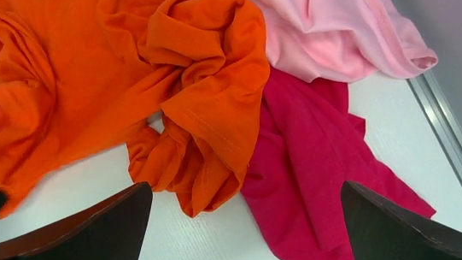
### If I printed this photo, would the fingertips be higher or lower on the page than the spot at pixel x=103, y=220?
Higher

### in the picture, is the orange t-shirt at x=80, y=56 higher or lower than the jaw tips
Higher

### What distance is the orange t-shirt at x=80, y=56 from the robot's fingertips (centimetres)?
Approx. 30.2 cm

